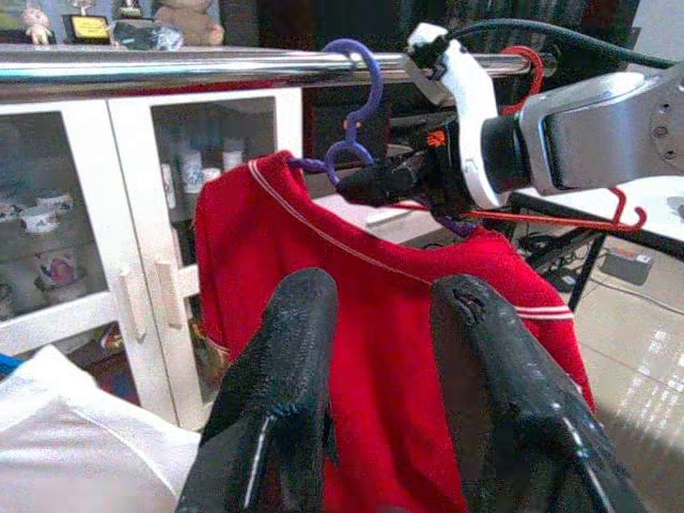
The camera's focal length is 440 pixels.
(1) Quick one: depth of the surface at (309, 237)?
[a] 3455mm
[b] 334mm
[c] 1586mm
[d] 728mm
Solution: [b] 334mm
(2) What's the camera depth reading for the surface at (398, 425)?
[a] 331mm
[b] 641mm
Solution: [a] 331mm
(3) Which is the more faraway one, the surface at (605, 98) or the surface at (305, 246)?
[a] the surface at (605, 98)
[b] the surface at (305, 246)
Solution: [b] the surface at (305, 246)
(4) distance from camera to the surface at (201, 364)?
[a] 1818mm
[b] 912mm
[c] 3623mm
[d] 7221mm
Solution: [b] 912mm
